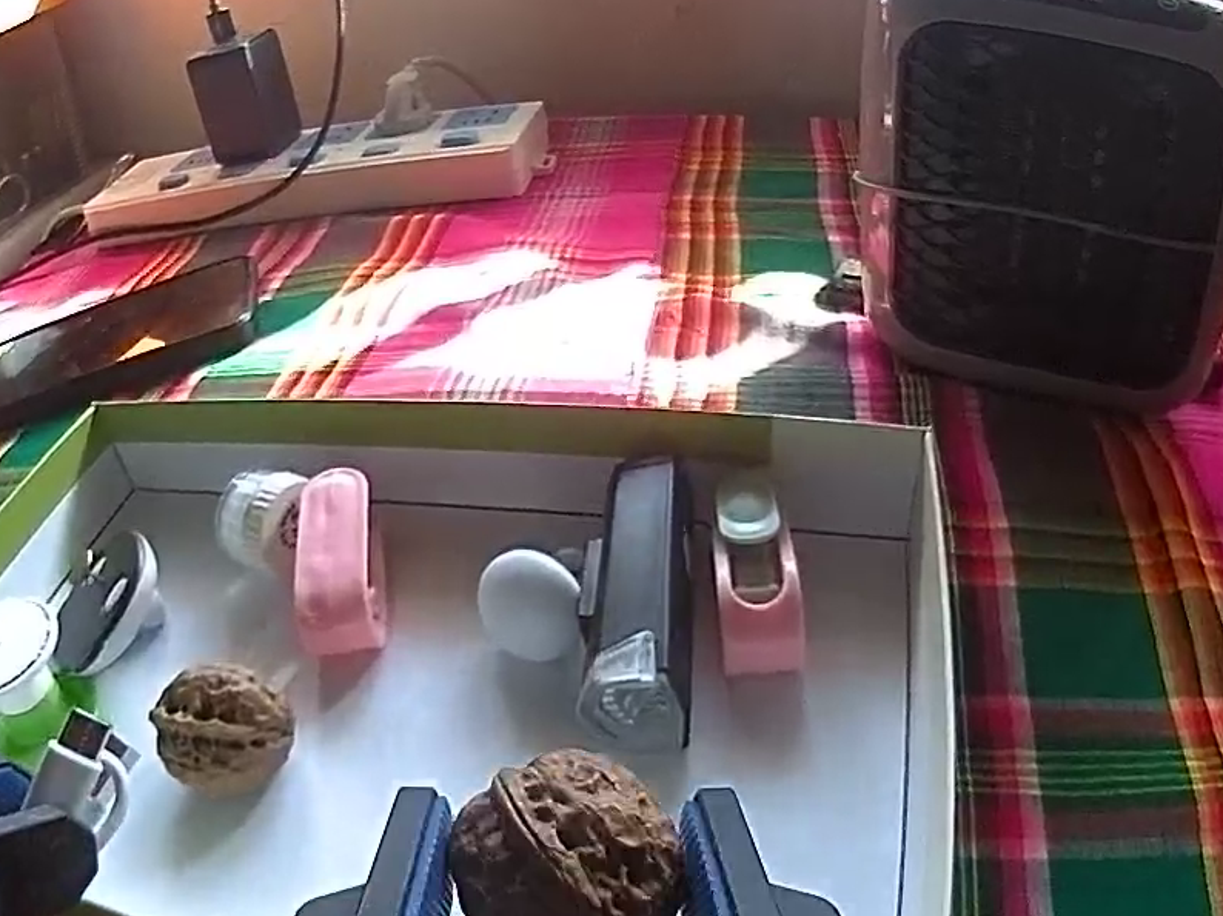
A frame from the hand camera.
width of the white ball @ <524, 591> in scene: 2.3 cm.
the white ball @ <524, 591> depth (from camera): 20.7 cm.
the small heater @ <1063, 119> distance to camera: 20.2 cm.
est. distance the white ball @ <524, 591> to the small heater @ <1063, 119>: 18.7 cm.
